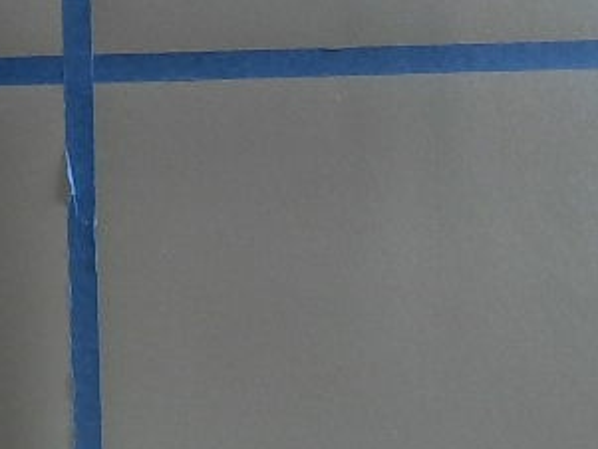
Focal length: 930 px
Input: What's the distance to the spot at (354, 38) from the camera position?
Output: About 0.365 meters.
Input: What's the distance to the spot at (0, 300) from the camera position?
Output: About 0.346 meters.
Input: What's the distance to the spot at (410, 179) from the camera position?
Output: About 0.369 meters.
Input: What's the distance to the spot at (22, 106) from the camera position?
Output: About 0.346 meters.
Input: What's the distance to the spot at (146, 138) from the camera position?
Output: About 0.353 meters.
